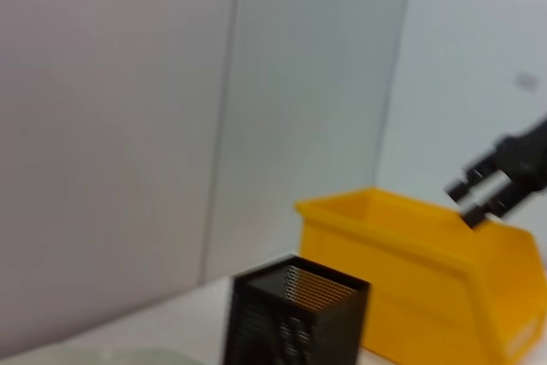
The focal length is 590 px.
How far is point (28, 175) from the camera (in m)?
0.450
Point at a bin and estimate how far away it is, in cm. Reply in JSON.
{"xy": [436, 292], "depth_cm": 48.6}
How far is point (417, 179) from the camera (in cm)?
94.3
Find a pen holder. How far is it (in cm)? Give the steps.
Pixel: (291, 328)
Edges: (228, 319), (360, 339)
Apparent size = sqrt((360 - 228)^2 + (339 - 319)^2) = 134 px
Real size: about 9.2 cm
Distance from the camera = focal length * real size / apparent size = 590 * 9.2 / 134 = 40.5 cm
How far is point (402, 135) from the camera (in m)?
0.946
